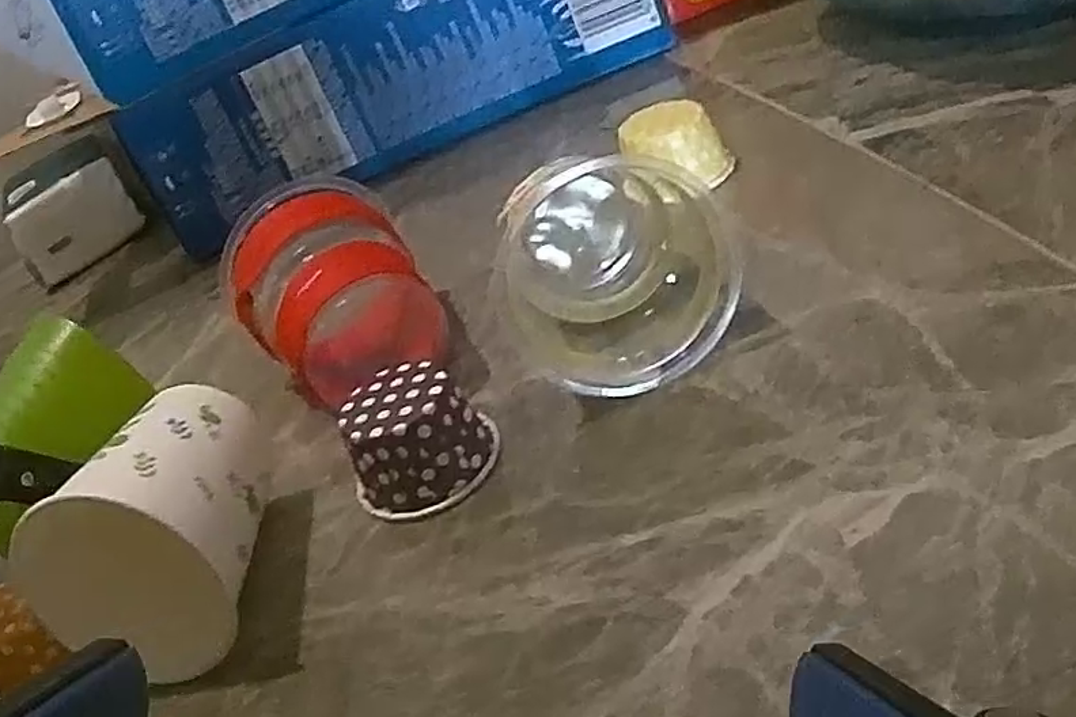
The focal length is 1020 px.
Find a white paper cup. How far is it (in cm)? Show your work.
Position in the image: (139, 549)
Edge pixels: (94, 456), (236, 614)
Size in the image = sqrt((236 - 94)**2 + (614 - 456)**2) = 212 px
Real size ~ 6.3 cm
Depth = focal length * real size / size in the image = 1020 * 6.3 / 212 = 30.3 cm
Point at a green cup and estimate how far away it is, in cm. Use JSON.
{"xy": [63, 395], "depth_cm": 35.0}
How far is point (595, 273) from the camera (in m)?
0.314
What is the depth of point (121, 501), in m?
0.270
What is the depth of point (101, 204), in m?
0.655
